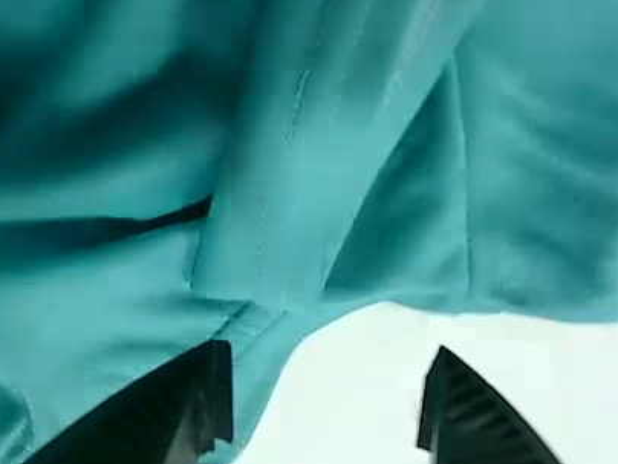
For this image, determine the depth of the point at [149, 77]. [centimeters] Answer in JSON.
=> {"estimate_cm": 16.7}
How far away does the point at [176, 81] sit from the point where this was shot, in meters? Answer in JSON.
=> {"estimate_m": 0.167}
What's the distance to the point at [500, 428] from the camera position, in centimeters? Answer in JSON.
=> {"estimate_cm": 10.5}
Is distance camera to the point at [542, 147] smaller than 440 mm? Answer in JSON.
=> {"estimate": true}
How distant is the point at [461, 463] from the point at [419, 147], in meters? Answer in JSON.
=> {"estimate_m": 0.096}
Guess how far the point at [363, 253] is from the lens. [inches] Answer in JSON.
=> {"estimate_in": 7.2}
